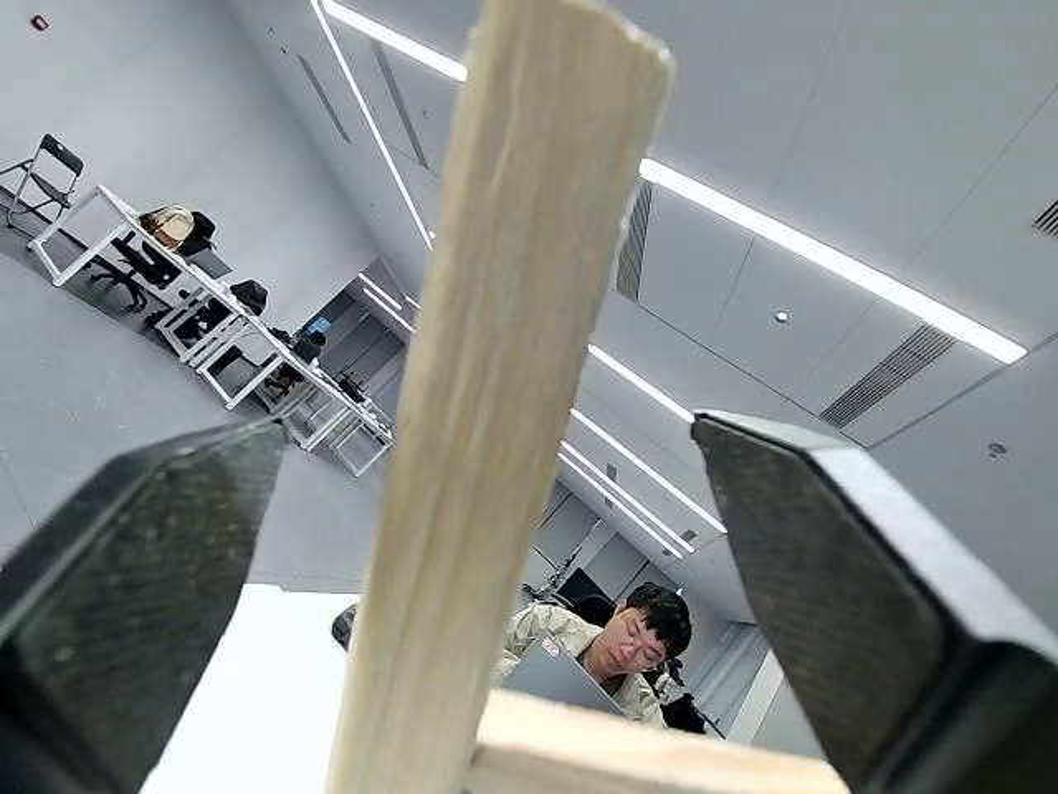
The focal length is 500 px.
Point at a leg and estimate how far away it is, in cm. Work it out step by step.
Position in the image: (498, 381)
Opposite edges: (402, 384), (568, 418)
Span in pixels = sqrt((568 - 402)**2 + (418 - 384)**2) = 169 px
True span ~ 2.4 cm
Distance from the camera = focal length * true span / span in pixels = 500 * 2.4 / 169 = 7.1 cm
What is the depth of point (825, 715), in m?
0.07
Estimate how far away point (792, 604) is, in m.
0.07
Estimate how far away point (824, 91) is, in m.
1.67
